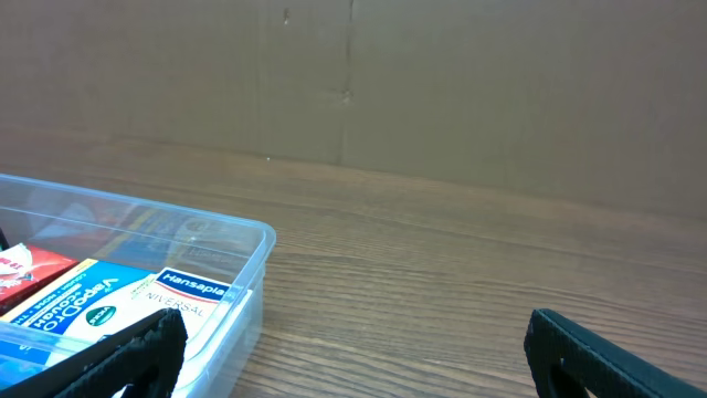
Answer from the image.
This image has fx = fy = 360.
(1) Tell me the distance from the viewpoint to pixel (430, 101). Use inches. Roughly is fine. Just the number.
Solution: 22
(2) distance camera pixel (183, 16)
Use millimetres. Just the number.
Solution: 564
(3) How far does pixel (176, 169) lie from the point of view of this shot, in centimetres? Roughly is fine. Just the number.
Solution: 57
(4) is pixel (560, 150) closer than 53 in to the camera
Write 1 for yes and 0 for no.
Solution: 1
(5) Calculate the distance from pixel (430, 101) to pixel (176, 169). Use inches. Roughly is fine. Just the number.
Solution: 17
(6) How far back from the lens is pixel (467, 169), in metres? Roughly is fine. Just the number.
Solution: 0.61
